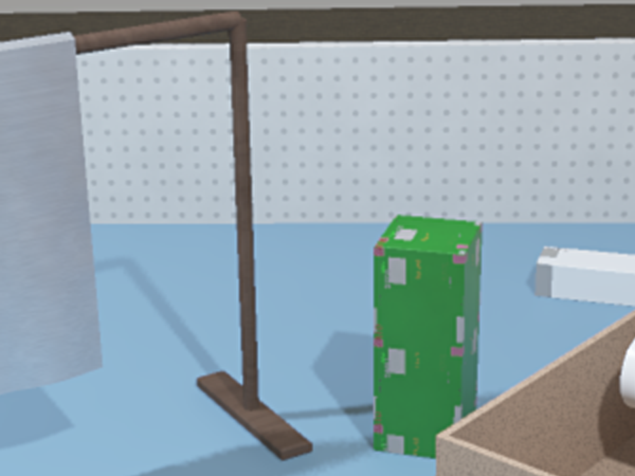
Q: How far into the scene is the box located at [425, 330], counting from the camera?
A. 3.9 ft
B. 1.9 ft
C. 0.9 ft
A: A
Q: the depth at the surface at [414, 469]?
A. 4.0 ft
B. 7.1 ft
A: A
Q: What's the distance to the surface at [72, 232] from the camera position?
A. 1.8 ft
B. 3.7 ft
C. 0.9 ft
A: B
